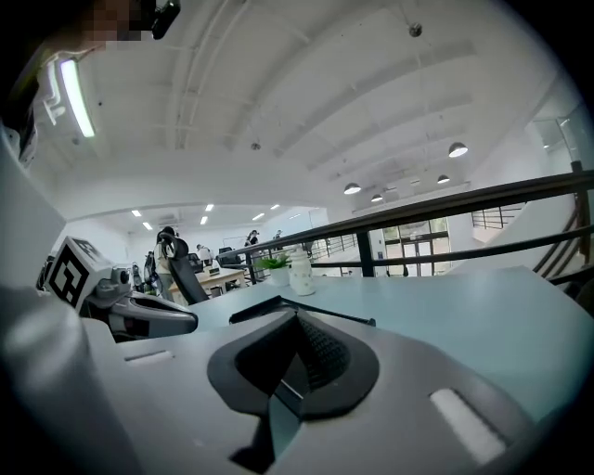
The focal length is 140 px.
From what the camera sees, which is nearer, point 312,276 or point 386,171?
point 312,276

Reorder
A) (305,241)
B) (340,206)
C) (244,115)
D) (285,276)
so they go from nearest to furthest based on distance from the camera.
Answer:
(285,276), (305,241), (244,115), (340,206)

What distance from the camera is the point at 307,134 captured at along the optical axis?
10.133 feet

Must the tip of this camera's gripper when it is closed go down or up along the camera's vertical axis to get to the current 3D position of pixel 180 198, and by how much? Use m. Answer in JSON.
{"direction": "up", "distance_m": 0.944}

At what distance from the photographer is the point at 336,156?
4123 millimetres

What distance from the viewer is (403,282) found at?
1.408 feet

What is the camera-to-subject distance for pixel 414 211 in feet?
1.550

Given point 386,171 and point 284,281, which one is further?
point 386,171

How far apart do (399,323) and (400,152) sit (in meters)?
5.604

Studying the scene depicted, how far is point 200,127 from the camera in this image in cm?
205.3

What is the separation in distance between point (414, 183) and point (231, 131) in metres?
6.434

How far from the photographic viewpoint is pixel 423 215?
45.6 centimetres

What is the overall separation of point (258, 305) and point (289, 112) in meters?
3.610

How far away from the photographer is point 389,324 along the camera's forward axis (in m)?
0.257

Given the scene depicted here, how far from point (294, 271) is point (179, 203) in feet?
10.238

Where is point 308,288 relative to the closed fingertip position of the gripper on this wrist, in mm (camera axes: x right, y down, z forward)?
(53, 127, 416)

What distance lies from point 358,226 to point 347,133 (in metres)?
4.084

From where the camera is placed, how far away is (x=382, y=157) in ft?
12.990

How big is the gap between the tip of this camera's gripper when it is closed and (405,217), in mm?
642

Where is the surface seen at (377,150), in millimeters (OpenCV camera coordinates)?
(2684, -3018, 3816)

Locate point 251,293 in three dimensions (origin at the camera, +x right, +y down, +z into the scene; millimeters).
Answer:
(-230, 271, 684)

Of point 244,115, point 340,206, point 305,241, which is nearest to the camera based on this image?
point 305,241

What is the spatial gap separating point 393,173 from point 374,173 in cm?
76.4

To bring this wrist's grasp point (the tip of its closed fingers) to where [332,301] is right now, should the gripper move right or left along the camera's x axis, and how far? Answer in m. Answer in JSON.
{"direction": "right", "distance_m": 0.128}

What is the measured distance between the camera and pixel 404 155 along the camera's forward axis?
3.777m

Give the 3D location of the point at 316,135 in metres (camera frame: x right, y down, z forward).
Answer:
(0.531, -2.878, 3.281)

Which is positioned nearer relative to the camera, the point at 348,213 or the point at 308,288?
the point at 308,288
